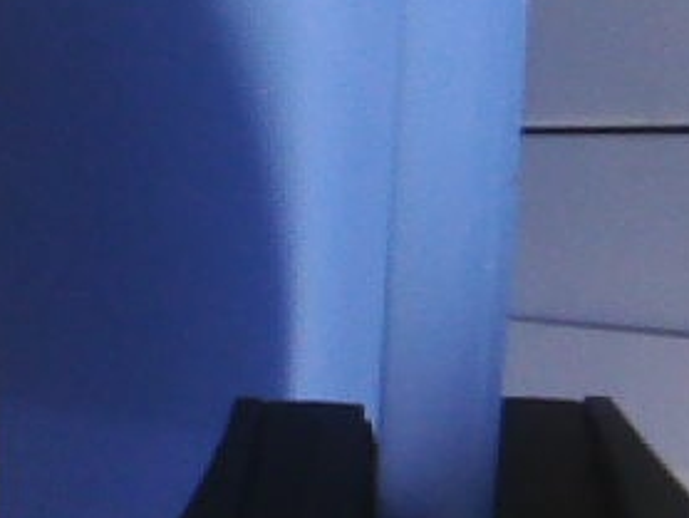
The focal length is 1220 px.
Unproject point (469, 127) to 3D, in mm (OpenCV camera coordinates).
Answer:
(9, -10, 89)

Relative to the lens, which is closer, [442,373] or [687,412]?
[442,373]

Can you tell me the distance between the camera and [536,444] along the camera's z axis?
0.094m

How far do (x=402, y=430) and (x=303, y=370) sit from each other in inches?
3.42

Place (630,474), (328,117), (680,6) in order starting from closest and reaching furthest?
1. (630,474)
2. (328,117)
3. (680,6)

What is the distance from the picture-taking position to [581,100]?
238 millimetres

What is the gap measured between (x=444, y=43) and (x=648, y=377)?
0.520 ft

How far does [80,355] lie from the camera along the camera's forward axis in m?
0.196

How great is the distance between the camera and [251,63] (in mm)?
182

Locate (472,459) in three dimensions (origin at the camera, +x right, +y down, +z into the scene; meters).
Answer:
(0.009, 0.014, 0.088)

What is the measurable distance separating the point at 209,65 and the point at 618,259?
3.56 inches

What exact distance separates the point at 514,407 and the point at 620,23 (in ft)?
0.496

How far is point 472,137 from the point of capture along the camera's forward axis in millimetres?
89

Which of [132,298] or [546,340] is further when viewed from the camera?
[546,340]

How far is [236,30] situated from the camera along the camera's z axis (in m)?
0.184

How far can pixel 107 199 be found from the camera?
0.196 meters

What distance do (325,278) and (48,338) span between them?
51 millimetres

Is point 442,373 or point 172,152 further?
point 172,152

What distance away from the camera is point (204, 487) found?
0.090m

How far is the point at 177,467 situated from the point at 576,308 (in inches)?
3.56

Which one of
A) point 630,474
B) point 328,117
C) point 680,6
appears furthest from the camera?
point 680,6

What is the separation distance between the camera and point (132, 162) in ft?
0.636

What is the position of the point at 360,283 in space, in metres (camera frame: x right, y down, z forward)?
(0.002, 0.003, 0.166)
